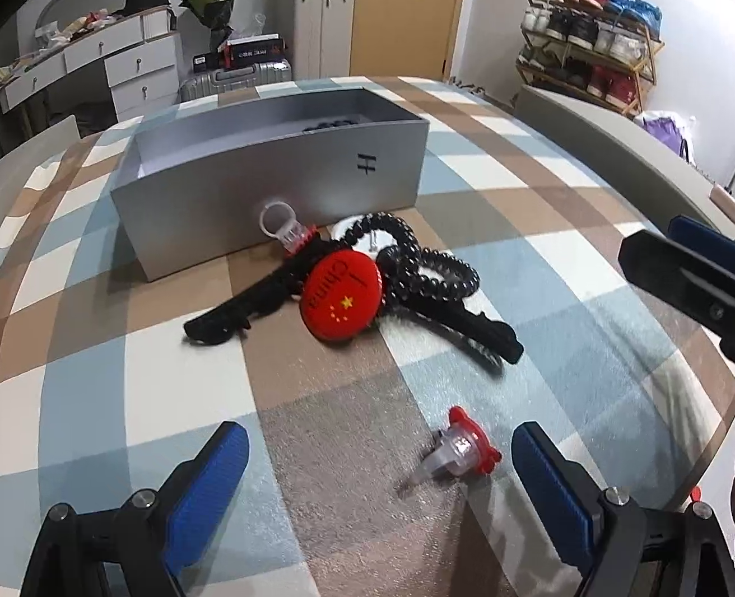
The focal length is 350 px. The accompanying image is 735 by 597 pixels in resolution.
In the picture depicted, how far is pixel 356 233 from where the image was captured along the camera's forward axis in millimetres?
166

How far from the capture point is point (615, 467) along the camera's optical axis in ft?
0.38

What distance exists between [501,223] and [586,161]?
0.938 feet

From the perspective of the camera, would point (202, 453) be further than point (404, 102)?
No

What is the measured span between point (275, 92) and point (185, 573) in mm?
554

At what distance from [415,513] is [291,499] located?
0.05 metres

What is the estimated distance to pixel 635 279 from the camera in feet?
0.28

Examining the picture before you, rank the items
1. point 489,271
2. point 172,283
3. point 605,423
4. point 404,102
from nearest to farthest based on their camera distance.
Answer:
point 605,423 < point 172,283 < point 489,271 < point 404,102

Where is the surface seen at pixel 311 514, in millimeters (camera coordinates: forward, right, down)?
(104, -21, 76)

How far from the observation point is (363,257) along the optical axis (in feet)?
0.50

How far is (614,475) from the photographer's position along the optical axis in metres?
0.11

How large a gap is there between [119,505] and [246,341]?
97 mm

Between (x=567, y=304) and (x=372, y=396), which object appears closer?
(x=372, y=396)

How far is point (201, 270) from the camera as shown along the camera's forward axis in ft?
0.60

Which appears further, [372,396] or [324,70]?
[324,70]

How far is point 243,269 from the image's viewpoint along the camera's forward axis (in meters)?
0.18

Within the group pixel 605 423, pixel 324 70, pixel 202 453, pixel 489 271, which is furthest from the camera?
pixel 324 70

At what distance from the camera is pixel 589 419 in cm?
13.3

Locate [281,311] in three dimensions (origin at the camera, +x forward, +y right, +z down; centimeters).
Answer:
(16.5, -4.2, 0.6)

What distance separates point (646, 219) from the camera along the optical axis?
11.28 inches

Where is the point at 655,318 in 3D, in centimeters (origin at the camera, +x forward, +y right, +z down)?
(18.3, 20.5, 0.8)

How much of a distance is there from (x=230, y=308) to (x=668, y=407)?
0.24m

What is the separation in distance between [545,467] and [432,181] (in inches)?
9.13
